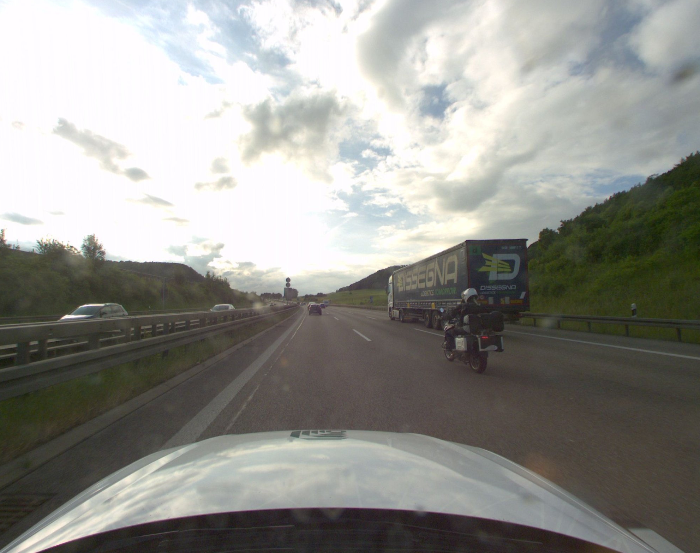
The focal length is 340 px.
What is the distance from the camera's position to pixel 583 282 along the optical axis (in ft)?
97.8

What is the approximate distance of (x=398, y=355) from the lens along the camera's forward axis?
9.81 metres

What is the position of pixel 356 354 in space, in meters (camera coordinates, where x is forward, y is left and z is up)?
(10.07, -0.15, -2.30)

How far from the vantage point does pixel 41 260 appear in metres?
32.8

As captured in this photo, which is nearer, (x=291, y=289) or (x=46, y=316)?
(x=46, y=316)

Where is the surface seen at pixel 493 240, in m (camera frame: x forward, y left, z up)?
(14.08, -5.45, 1.34)

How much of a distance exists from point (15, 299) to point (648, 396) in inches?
1425

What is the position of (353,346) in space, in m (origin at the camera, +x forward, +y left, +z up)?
(12.23, -0.09, -2.48)

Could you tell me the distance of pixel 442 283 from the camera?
17.7 metres

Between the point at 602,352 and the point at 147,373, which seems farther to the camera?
the point at 602,352

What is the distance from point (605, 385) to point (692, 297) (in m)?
17.5

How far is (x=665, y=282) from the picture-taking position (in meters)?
22.5

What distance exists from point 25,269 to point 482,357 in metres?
36.5

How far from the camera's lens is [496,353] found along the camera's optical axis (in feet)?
19.7

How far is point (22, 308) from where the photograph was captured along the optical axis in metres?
26.6

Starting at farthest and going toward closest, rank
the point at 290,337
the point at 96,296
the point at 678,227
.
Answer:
the point at 96,296
the point at 678,227
the point at 290,337

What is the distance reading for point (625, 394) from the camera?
5.82 m

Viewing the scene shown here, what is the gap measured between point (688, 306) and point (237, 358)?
19996 millimetres

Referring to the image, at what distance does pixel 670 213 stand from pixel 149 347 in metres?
37.7

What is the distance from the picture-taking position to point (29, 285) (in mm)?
27076

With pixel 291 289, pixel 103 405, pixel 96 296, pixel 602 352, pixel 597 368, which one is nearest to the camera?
pixel 103 405

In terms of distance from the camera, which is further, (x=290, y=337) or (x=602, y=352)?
(x=290, y=337)

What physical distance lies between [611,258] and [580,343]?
22609 mm
